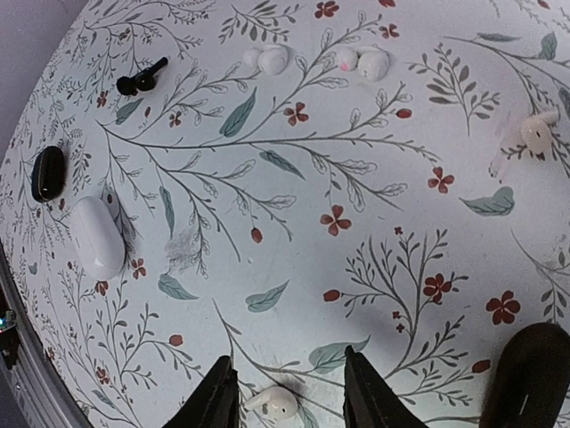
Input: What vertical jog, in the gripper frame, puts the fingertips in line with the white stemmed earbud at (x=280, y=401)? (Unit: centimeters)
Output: Down: 6.1 cm
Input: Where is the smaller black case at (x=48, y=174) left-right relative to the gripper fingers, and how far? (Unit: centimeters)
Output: Left: 22.0 cm
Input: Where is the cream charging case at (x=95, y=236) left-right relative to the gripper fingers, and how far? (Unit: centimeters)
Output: Left: 12.7 cm
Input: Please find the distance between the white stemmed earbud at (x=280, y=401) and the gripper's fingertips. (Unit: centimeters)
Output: Around 6.5 cm
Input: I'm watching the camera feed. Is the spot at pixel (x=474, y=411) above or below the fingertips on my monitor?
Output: Below
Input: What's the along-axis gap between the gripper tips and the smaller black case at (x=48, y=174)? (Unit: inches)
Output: Around 6.0 in
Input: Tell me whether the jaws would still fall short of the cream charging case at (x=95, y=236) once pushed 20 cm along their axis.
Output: Nope
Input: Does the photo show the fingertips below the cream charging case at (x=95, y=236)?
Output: Yep
